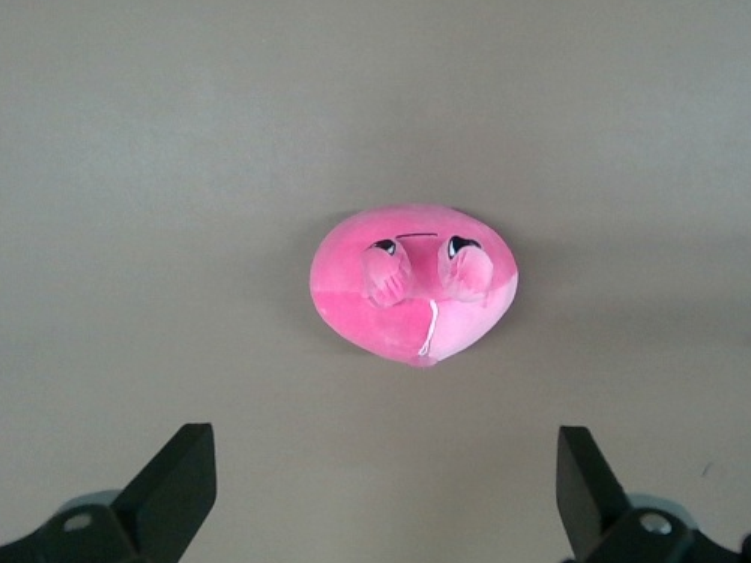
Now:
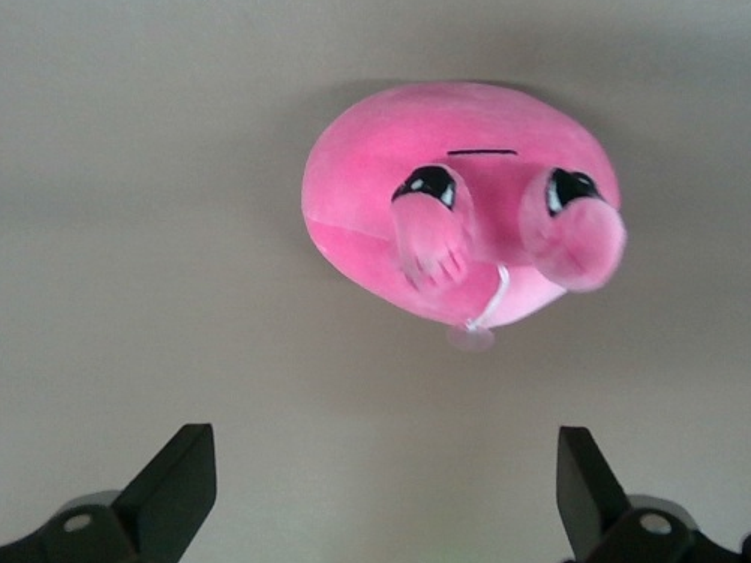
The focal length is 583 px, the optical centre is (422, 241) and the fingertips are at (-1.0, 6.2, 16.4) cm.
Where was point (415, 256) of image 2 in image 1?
[372, 280]
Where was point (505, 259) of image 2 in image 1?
[434, 297]
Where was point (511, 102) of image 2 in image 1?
[437, 210]
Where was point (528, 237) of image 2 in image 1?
[442, 277]
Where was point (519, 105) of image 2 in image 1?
[442, 211]
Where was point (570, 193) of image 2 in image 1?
[460, 245]
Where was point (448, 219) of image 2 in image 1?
[390, 259]
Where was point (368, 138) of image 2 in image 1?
[349, 234]
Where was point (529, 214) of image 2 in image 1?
[441, 263]
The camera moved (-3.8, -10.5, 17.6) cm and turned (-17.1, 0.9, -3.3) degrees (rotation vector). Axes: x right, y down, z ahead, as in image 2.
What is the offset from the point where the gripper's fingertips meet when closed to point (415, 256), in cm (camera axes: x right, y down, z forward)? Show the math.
In image 1: (372, 280)
Lens distortion: small
Corrected for the turn = (372, 280) rotated by (17.1, -0.9, 3.3) degrees = (364, 100)
Parallax in y = 100 − 256 = -156 px
Pixels from centre = 100 − 241 = -141 px
Depth = (focal length × move down − pixels from centre × move ahead) ÷ parallax = (583 × (-10.5) − (-141) × 17.6) ÷ (-156) = (-6121.5 − (-2481.6)) ÷ (-156) = -3639.9 ÷ (-156) = 23.3 cm
Right of the camera = (x − centre x) × depth ÷ focal length = (415 − 422) × 23.3 ÷ 583 = -0.3 cm
Down from the camera = (y − centre y) × depth ÷ focal length = (256 − 241) × 23.3 ÷ 583 = 0.6 cm
Offset = (right, down, depth) − fingertips = (-0.3, 0.6, 23.3) − (-1.0, 6.2, 16.4) = (0.7, -5.6, 6.9) cm
If I closed now, would that point be between the fingertips? no
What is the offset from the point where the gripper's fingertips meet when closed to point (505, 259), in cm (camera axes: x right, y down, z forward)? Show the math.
In image 1: (434, 297)
Lens distortion: small
Corrected for the turn = (434, 297) rotated by (17.1, -0.9, 3.3) degrees = (427, 122)
Parallax in y = 122 − 259 = -137 px
Pixels from centre = 122 − 241 = -119 px
Depth = (focal length × move down − pixels from centre × move ahead) ÷ parallax = (583 × (-10.5) − (-119) × 17.6) ÷ (-137) = (-6121.5 − (-2094.4)) ÷ (-137) = -4027.1 ÷ (-137) = 29.4 cm
Right of the camera = (x − centre x) × depth ÷ focal length = (505 − 422) × 29.4 ÷ 583 = 4.2 cm
Down from the camera = (y − centre y) × depth ÷ focal length = (259 − 241) × 29.4 ÷ 583 = 0.9 cm
Offset = (right, down, depth) − fingertips = (4.2, 0.9, 29.4) − (-1.0, 6.2, 16.4) = (5.2, -5.3, 13.0) cm
If I closed now, would that point be between the fingertips? no
